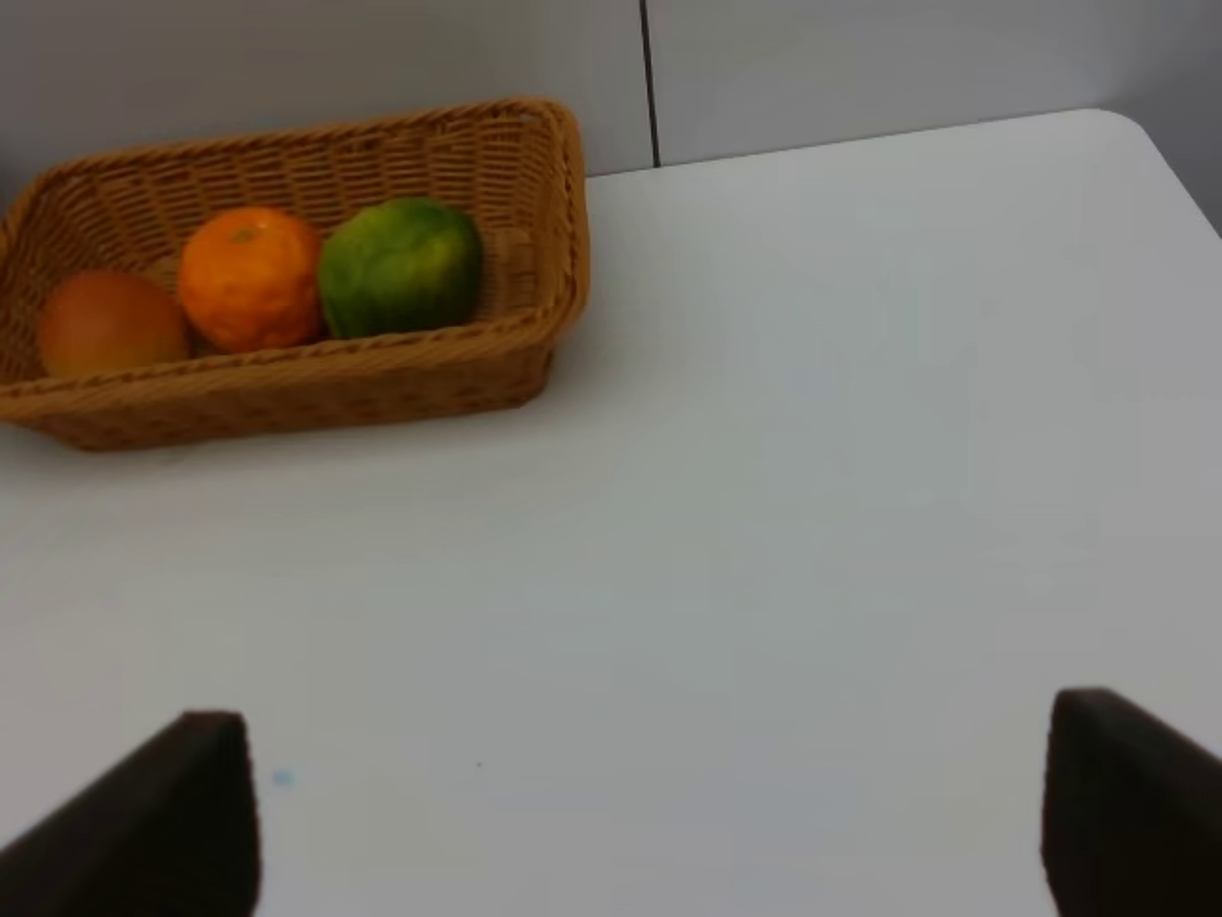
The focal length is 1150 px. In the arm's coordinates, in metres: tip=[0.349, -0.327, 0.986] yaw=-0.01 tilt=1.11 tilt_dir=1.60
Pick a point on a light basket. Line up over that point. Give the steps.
Light basket: pixel (287, 394)
Spot straight below the gripper: below the image
Error right in the image ≈ -0.164 m
Error up in the image ≈ 0.303 m
Image right, in the arm's axes = (cos(yaw), sin(yaw)) = (cos(-0.01), sin(-0.01)) = (1.000, -0.010)
Image up, in the arm's axes = (-sin(yaw), cos(yaw)) = (0.010, 1.000)
Move = error right * image right + error up * image up = -0.164 * (1.000, -0.010) + 0.303 * (0.010, 1.000) = (-0.161, 0.305) m
Target = tip + move = (0.349, -0.327) + (-0.161, 0.305) = (0.188, -0.022) m
Distance to move = sqrt((-0.161)^2 + 0.305^2) = 0.345 m
Lined up to begin with (within 0.02 m)? 0.345 >= 0.02, so no
